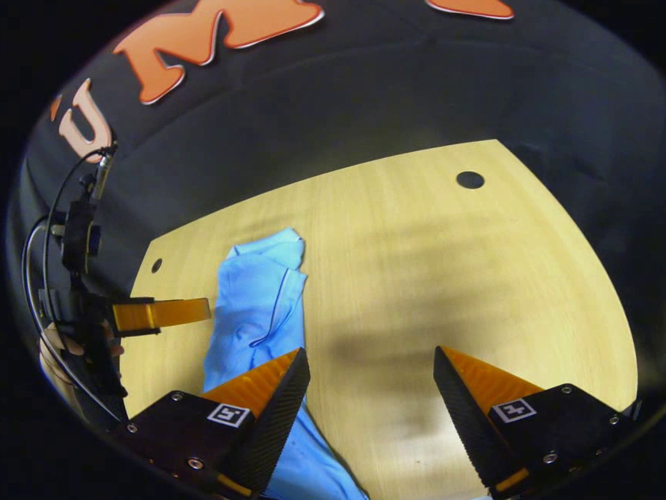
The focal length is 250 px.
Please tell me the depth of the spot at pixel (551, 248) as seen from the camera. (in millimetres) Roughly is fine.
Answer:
257 mm
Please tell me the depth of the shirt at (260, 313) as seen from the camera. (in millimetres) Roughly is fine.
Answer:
352 mm
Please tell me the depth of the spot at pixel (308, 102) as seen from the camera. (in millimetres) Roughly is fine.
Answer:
354 mm
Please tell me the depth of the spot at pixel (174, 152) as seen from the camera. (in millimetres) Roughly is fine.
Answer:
411 mm
